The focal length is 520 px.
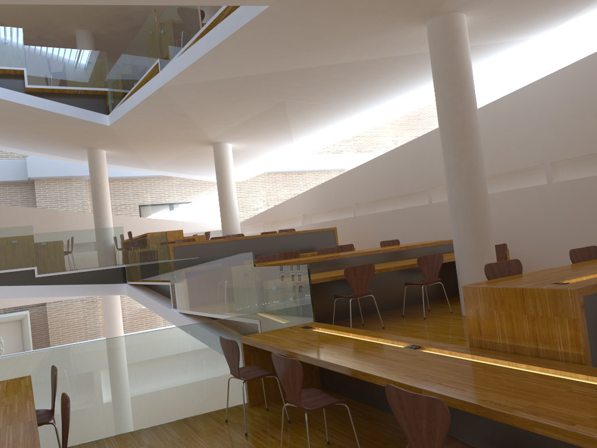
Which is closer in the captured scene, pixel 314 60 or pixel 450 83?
pixel 450 83

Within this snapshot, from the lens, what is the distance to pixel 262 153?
12952 mm

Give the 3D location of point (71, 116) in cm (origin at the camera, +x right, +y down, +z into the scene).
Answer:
(-445, -210, 1014)

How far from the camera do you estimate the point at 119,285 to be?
10.3m

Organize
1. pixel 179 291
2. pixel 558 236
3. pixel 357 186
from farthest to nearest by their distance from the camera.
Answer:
pixel 357 186 > pixel 179 291 > pixel 558 236

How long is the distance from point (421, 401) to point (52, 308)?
13.8 m

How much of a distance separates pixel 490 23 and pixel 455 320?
3.42 metres

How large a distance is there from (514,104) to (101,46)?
11.1 m

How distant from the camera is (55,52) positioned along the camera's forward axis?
10077 millimetres

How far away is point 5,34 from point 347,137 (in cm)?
681

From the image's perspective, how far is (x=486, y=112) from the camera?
7.45 m

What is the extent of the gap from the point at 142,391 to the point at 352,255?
314 centimetres

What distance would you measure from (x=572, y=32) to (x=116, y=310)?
1099cm

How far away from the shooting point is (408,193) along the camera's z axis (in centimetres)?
938

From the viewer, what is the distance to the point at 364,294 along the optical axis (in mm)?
5360

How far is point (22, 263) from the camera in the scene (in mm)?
9482

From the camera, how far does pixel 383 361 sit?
10.1 feet

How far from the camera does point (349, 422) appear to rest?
12.6 ft

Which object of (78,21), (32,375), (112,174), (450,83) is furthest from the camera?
(112,174)

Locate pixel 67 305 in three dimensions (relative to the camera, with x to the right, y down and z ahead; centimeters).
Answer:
(-628, 223, 1405)

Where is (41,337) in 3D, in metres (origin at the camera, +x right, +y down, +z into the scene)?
(-6.80, 3.00, 13.70)

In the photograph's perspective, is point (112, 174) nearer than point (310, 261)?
No

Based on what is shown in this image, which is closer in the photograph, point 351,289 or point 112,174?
point 351,289
